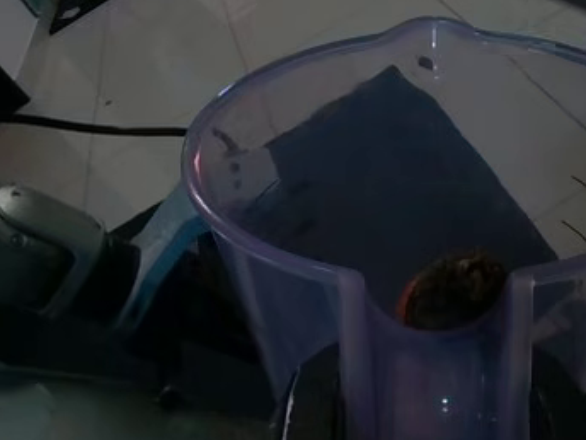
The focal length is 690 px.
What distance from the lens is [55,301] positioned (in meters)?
0.37

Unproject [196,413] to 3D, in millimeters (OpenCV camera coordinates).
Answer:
(-47, 96, 348)

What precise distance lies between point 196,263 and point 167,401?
0.08 m

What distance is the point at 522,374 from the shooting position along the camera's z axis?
8.1 centimetres

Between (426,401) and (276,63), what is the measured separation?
10.8 centimetres

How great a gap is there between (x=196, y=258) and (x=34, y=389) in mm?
106

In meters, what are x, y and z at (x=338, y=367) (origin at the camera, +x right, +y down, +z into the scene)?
(0.006, 0.018, 0.084)

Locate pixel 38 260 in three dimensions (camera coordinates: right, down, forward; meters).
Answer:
(-0.124, 0.020, 0.354)

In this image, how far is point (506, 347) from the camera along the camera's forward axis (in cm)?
8.3

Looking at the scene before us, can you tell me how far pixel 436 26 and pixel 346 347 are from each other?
124mm

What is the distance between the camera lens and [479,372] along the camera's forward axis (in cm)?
8.6

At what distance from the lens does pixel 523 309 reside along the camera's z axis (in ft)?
0.28

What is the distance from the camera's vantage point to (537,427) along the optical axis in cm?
7.7

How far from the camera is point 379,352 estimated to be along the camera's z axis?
8.8cm

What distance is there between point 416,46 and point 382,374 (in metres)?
0.12

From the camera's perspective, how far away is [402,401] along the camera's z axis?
0.284 ft

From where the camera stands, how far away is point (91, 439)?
326 millimetres
